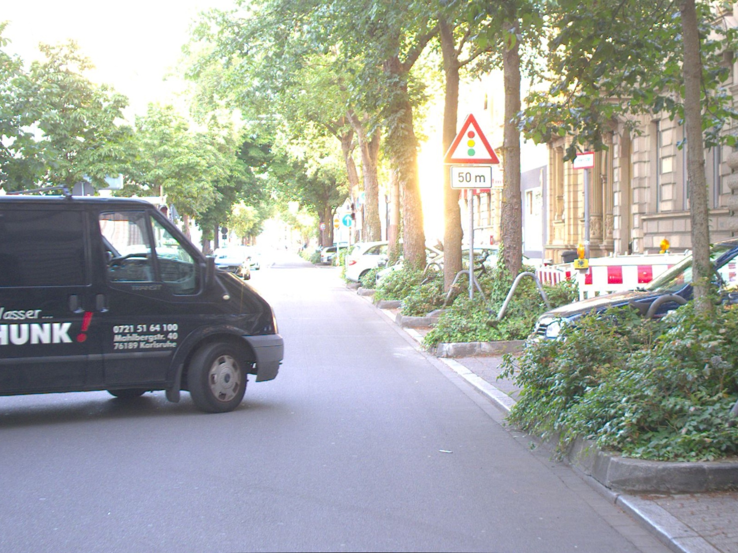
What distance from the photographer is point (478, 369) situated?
64.3ft

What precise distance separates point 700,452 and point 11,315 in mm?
5958

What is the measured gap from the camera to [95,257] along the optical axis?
13.3 metres

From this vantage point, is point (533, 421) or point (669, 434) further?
point (533, 421)

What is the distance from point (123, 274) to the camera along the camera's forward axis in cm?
1350

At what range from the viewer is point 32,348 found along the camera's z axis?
1305cm

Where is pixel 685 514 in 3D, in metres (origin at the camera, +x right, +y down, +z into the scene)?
(1.82, 1.36, 9.10)

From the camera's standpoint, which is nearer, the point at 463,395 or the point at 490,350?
the point at 463,395

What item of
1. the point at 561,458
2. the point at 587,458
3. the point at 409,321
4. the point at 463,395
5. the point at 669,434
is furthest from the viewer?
the point at 409,321

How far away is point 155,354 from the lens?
44.9 feet

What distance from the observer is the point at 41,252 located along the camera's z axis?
13.1 metres

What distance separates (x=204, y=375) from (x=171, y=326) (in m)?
0.79

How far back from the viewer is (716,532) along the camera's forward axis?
8449 millimetres

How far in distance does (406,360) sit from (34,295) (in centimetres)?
843

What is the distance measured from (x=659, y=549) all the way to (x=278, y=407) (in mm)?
7176

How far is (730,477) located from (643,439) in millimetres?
962

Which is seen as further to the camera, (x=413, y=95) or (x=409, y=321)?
(x=413, y=95)

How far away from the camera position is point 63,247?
43.6 ft

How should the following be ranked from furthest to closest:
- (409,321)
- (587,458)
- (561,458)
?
(409,321)
(561,458)
(587,458)

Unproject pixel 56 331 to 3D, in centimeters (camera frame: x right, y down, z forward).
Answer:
(-262, 46, 1322)

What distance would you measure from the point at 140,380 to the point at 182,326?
2.02 feet

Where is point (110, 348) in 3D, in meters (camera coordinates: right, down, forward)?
(-2.21, 0.61, 13.50)

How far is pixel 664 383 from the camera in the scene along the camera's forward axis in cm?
1057
